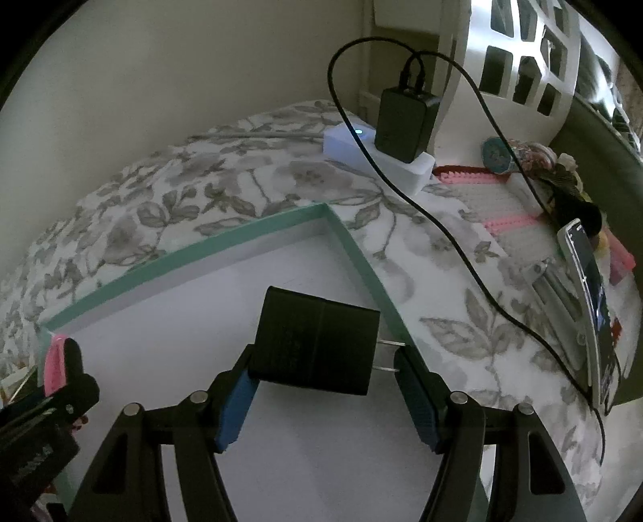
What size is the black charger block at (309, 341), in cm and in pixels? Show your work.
Actual size: about 4.9 cm
Edge pixels: (257, 331), (374, 354)
Size in pixels = sqrt((374 - 257)^2 + (354 - 331)^2) = 119 px
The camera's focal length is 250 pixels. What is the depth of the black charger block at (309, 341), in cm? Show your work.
Distance = focal length * actual size / size in pixels = 250 * 4.9 / 119 = 10.3 cm
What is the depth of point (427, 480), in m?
0.10
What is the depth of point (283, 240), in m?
0.17
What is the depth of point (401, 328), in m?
0.12
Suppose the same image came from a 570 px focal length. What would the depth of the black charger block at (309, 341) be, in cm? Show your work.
Distance = focal length * actual size / size in pixels = 570 * 4.9 / 119 = 23.5 cm
